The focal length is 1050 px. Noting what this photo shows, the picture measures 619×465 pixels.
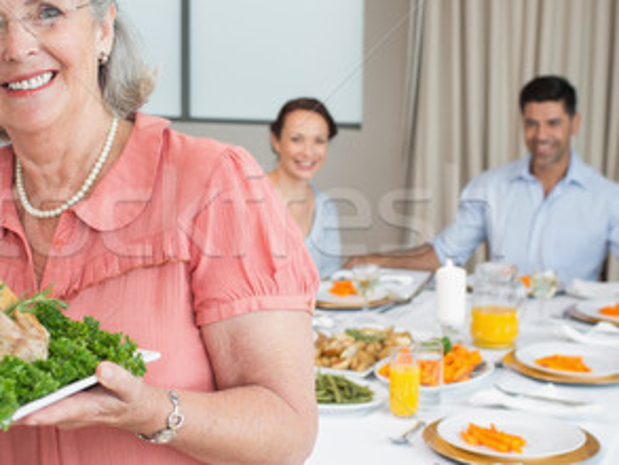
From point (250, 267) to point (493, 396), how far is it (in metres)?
1.52

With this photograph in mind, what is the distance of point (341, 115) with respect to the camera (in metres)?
7.12

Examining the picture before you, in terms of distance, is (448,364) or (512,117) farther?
(512,117)

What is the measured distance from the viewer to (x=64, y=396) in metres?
1.19

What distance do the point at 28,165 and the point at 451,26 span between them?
5120 mm

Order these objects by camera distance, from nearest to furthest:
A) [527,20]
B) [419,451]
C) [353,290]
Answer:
[419,451] < [353,290] < [527,20]

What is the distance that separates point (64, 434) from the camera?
1404 millimetres

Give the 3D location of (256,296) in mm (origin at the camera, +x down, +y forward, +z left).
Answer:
(86, 1418, 71)

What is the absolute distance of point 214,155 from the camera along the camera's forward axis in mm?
1492

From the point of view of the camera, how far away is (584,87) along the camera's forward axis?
238 inches

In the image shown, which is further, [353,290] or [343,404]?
[353,290]

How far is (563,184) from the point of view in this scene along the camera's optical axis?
4.83 metres

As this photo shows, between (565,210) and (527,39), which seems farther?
(527,39)

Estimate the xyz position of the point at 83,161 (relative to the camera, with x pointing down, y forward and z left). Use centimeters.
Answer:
(-11, 156, 34)

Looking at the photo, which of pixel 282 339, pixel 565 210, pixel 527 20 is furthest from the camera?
pixel 527 20

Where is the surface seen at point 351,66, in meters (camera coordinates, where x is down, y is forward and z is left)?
(-1.10, 7.00, -0.28)

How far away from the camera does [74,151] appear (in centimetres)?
154

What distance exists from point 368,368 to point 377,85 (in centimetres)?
406

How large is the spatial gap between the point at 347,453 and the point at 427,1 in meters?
4.42

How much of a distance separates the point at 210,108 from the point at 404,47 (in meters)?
1.65

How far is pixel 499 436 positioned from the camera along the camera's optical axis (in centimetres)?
241

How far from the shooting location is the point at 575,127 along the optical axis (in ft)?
16.0

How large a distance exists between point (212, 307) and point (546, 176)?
3.68 meters
